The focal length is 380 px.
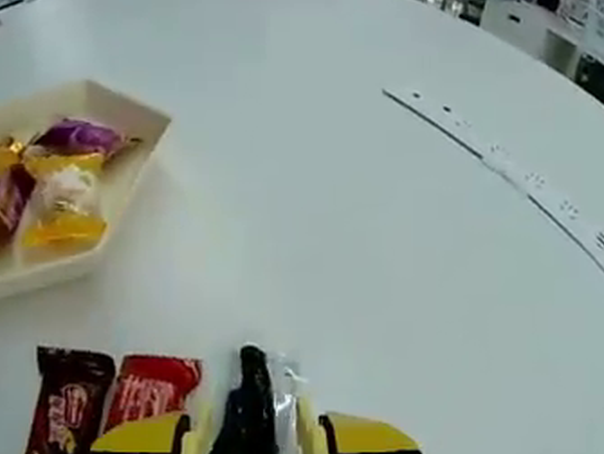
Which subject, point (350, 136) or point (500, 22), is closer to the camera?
point (350, 136)

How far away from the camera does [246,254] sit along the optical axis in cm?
20.3

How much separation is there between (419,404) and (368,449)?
86 mm

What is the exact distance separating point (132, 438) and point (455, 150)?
32.0 cm

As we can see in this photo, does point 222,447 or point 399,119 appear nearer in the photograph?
point 222,447

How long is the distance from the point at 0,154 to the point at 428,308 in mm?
293

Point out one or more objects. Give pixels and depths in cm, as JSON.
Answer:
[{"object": "dark red bar", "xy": [65, 424], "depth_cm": 11.4}, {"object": "white table", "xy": [410, 253], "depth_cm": 22.1}, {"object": "small black-wrapped candy", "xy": [244, 427], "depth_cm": 13.2}]

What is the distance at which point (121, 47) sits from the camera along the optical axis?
0.410m

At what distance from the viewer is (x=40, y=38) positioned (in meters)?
0.456

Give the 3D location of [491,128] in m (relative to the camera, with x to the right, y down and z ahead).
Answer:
(0.202, -0.105, 0.361)

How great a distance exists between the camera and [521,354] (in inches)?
7.09

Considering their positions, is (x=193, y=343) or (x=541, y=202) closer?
(x=193, y=343)

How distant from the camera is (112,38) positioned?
43.5cm

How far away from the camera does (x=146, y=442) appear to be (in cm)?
7.7

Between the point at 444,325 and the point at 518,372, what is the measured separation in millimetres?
52

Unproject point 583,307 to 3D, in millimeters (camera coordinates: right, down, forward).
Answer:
(200, 51, 210)

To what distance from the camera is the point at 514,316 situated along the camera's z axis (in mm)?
198

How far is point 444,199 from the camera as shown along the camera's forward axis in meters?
0.263
